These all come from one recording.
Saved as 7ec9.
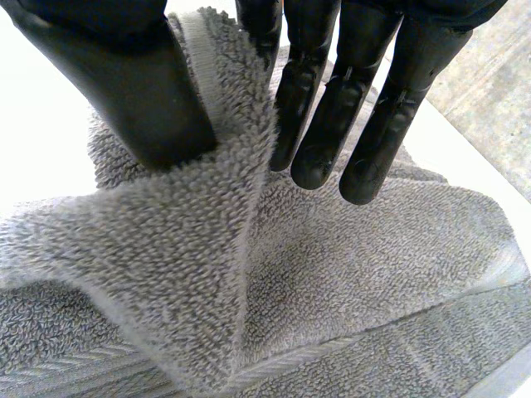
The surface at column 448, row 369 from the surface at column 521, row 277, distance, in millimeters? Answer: 128
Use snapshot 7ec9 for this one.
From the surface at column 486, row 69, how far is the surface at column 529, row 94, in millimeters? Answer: 80
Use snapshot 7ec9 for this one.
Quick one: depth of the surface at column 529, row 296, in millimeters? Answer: 277
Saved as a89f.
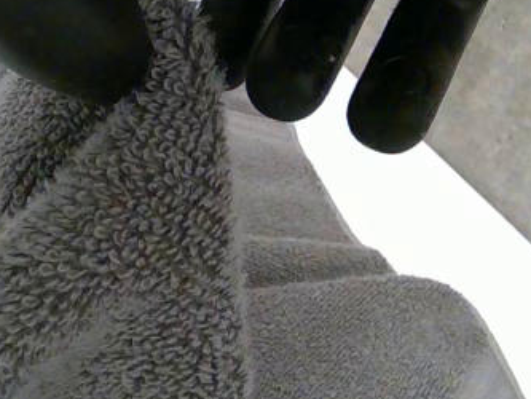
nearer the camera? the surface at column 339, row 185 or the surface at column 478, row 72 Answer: surface at column 339, row 185
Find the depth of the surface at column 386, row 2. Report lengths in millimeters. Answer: 731
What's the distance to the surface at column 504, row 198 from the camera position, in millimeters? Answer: 690
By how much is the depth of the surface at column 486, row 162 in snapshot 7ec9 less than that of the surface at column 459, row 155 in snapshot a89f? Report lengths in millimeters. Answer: 135
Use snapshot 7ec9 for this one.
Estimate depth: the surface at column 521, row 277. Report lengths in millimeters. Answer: 278
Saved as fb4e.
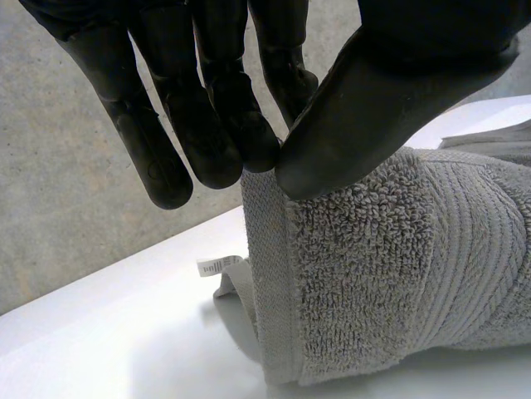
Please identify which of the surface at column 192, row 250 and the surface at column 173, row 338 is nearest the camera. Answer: surface at column 173, row 338
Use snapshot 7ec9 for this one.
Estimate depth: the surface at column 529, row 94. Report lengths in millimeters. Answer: 525
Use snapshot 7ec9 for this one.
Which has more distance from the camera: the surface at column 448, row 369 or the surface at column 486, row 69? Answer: surface at column 486, row 69
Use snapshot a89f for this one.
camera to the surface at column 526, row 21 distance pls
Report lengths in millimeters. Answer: 646
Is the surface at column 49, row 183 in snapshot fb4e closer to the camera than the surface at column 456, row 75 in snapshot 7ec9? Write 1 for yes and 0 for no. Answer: 1
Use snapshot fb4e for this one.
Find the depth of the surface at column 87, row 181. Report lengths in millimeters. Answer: 545
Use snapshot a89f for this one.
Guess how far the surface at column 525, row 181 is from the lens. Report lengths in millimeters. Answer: 674
